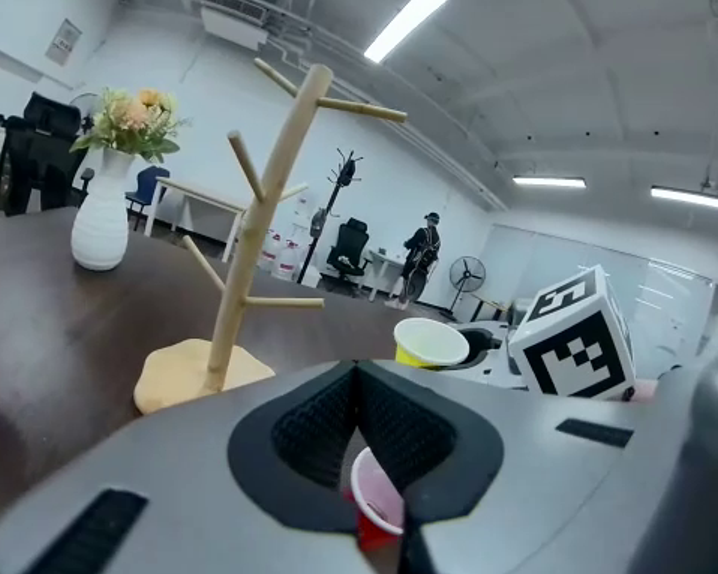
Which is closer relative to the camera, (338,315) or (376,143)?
(338,315)

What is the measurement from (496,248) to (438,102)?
308.5cm

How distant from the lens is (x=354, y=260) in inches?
135.68

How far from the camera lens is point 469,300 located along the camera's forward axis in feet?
14.789

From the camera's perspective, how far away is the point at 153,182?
1.861m

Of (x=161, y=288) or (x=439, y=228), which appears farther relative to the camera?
(x=439, y=228)

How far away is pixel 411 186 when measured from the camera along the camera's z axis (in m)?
3.679

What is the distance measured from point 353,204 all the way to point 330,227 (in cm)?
51.1

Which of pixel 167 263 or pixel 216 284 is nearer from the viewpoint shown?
pixel 216 284

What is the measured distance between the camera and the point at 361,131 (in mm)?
3004

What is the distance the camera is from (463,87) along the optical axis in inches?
95.99

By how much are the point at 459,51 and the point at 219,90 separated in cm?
324.7

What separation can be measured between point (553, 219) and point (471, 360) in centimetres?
491.2

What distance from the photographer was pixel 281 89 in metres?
2.330

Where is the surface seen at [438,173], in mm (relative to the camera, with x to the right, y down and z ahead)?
(1531, -2115, 3810)

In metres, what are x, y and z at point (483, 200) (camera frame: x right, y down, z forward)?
(2.844, -1.886, 4.516)

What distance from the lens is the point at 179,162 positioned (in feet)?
7.200
